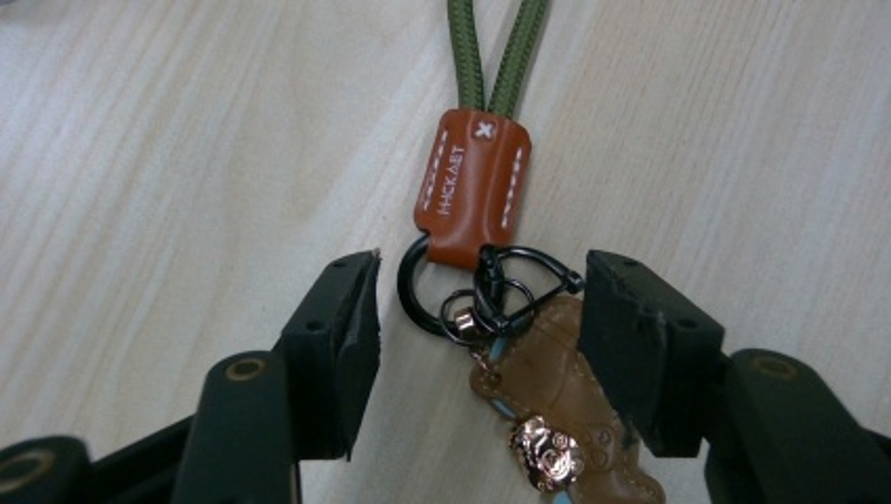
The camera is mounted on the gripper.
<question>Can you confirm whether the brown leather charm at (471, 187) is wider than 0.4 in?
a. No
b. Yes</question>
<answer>b</answer>
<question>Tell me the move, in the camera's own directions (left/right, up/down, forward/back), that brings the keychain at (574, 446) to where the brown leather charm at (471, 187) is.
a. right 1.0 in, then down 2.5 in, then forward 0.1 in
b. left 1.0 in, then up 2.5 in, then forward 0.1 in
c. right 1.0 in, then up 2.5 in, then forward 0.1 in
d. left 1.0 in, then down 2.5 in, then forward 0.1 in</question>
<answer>b</answer>
